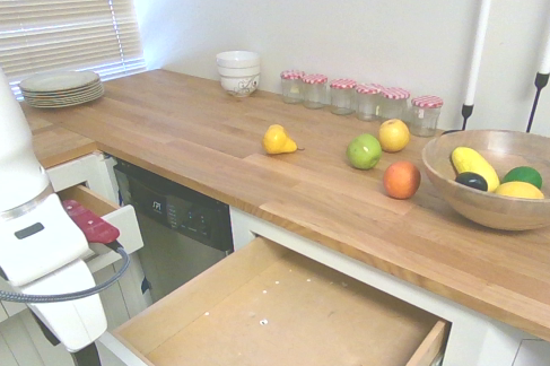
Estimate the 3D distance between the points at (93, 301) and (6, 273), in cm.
7.1
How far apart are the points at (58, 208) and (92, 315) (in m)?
0.10
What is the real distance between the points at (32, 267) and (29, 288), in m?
0.02
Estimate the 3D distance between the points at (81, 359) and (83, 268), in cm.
12.6
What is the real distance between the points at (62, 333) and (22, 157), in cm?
15.0
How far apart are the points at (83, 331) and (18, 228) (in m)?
0.10
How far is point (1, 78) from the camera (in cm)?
33.8
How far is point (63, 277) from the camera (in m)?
0.36
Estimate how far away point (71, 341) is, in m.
0.38
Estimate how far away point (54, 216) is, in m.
0.38
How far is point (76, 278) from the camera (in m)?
0.37
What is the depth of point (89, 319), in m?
0.38
